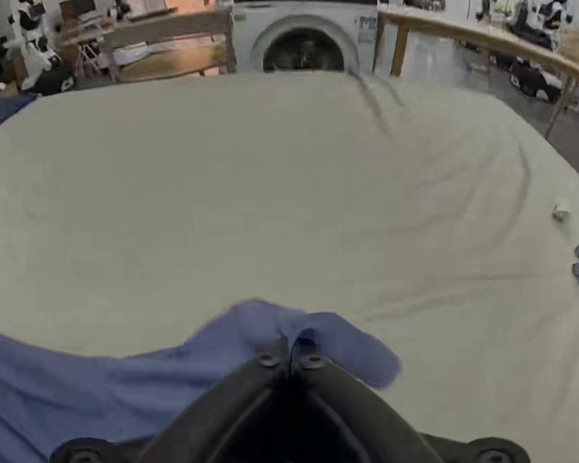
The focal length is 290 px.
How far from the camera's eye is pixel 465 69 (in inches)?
123.21

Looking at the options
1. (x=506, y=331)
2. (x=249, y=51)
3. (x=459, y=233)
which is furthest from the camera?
(x=249, y=51)

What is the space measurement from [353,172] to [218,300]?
257mm

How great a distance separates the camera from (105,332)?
238 mm

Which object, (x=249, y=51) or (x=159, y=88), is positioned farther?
(x=249, y=51)

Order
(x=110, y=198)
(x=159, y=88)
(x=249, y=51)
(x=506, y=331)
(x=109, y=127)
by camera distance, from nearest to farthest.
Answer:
(x=506, y=331)
(x=110, y=198)
(x=109, y=127)
(x=159, y=88)
(x=249, y=51)

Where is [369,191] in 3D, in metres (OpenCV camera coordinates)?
(0.105, -0.052, 0.375)

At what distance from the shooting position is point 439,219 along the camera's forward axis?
340 millimetres

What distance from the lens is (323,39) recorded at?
1035 mm

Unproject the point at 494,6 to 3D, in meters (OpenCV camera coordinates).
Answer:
(4.001, -4.264, 3.604)

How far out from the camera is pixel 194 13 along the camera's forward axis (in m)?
1.06

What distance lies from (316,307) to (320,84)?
59.5cm

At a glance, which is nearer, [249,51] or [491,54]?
[249,51]

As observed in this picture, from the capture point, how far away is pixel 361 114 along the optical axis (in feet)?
1.76

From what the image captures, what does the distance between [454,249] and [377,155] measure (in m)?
0.20

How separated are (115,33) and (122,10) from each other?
2.46 meters

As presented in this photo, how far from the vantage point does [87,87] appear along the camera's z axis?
2734 millimetres

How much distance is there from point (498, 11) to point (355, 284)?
267.66 inches

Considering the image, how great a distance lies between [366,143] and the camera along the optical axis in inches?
18.08

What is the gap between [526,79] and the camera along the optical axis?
2.50 metres

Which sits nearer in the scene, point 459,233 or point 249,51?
point 459,233

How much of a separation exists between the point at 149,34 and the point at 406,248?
1.50 m

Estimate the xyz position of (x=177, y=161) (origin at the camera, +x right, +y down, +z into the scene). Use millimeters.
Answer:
(-176, -108, 429)
